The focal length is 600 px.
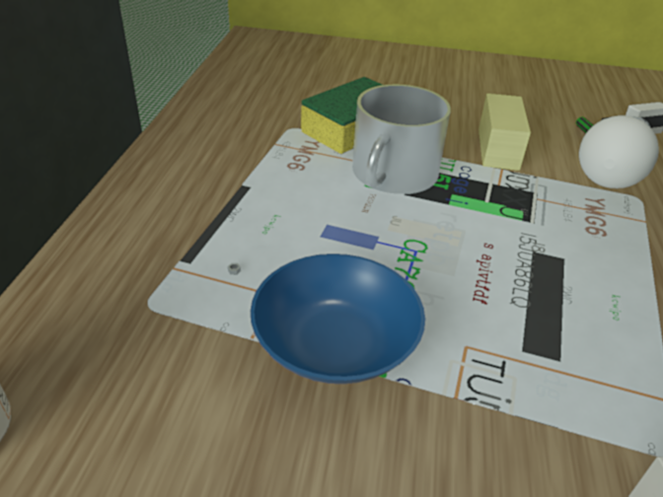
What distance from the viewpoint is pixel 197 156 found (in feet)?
2.099

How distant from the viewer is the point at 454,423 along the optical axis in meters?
0.396

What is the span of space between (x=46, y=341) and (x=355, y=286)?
233mm

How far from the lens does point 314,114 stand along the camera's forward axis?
65.6 cm

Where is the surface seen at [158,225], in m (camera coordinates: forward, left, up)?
(0.545, 0.158, 0.021)

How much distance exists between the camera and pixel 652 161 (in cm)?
44.8

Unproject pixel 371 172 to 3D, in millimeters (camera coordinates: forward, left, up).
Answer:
(549, -37, 71)

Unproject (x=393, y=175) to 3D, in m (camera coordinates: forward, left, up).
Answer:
(0.587, -0.061, 0.072)

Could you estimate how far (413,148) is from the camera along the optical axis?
1.864ft

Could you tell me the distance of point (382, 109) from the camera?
24.98 inches

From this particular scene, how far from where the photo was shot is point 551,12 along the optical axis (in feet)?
2.835

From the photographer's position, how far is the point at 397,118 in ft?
2.115

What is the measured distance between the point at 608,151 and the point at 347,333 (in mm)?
238

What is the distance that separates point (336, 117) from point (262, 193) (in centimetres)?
12.1

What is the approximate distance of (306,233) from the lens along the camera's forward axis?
54.5 cm
